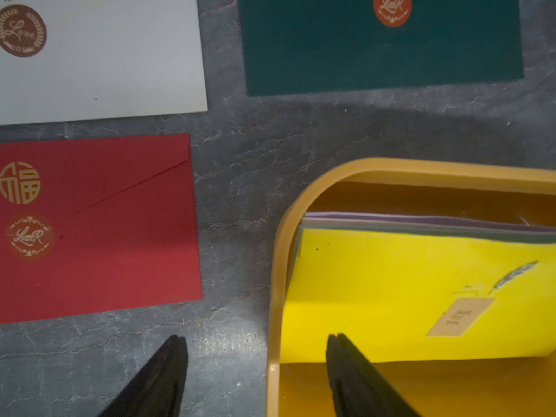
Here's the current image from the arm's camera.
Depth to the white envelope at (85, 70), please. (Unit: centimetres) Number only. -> 14.3
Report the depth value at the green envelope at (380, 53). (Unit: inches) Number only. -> 7.2
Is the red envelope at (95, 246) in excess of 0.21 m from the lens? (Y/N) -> N
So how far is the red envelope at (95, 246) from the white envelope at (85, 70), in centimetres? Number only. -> 10.9
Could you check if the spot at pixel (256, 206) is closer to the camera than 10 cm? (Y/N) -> N
